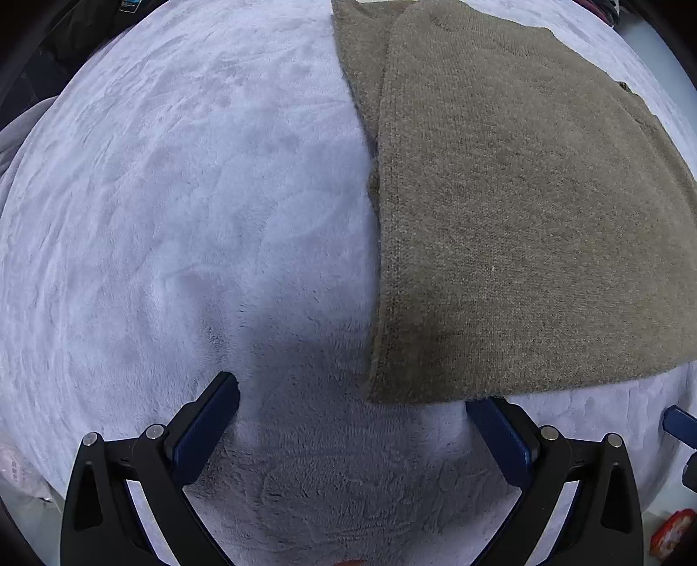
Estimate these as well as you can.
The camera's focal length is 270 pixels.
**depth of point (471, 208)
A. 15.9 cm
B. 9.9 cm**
B. 9.9 cm

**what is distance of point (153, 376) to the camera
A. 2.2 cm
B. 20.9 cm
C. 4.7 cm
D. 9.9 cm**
D. 9.9 cm

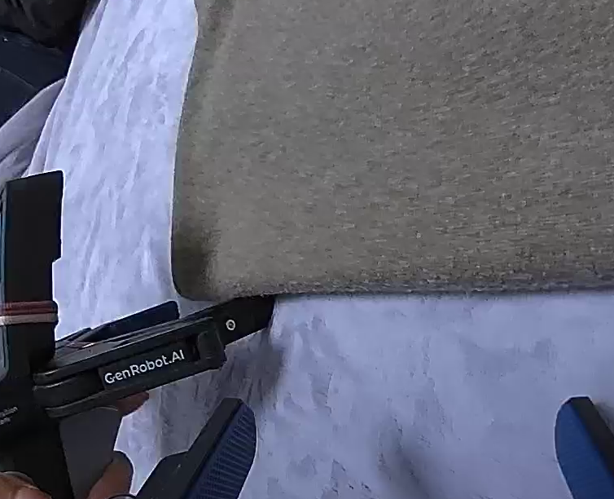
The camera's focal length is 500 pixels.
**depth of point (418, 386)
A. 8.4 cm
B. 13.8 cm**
B. 13.8 cm

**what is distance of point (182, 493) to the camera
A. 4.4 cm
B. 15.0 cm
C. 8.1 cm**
C. 8.1 cm

